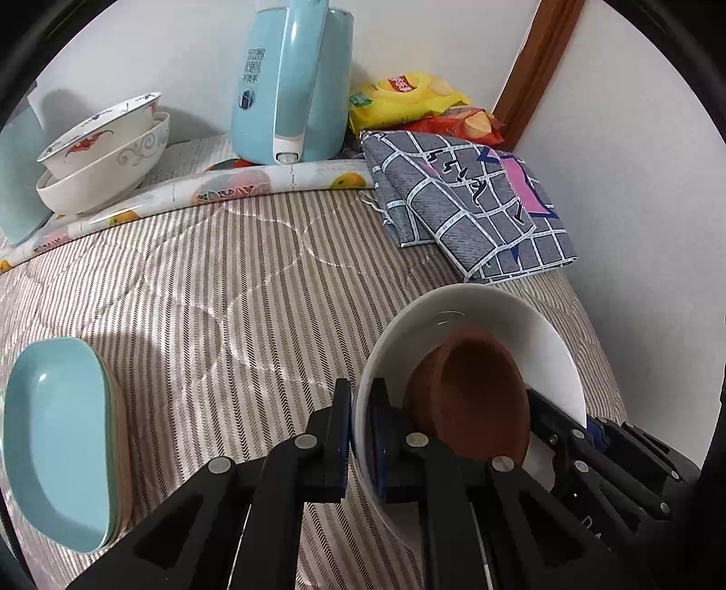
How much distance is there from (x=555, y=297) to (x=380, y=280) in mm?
234

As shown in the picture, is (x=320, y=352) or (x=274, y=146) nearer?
(x=320, y=352)

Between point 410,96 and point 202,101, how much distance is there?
0.30 m

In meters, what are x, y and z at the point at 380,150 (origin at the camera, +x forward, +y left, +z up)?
(0.235, -0.021, 0.159)

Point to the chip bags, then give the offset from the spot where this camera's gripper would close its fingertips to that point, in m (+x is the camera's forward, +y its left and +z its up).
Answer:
(409, 100), offset (0.155, -0.067, 0.320)

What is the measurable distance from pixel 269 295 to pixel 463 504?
0.19 m

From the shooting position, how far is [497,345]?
0.396 feet

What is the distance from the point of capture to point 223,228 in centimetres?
22.6

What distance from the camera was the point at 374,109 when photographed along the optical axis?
0.942 feet

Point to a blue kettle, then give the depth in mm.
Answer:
[295, 81], 157 mm

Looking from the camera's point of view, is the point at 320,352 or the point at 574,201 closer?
the point at 320,352

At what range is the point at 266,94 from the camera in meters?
0.20

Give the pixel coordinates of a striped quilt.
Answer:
(203, 291)

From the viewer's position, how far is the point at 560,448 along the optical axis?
0.299 ft

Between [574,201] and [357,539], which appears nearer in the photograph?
[357,539]

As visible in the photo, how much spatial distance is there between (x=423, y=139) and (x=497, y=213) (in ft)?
0.39

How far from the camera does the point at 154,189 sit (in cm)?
20.9

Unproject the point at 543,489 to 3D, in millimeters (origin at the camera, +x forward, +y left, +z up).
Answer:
(52, -50, -47)

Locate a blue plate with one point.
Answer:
[55, 440]

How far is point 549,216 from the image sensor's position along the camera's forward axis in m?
0.30

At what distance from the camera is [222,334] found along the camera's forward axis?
18.0 cm
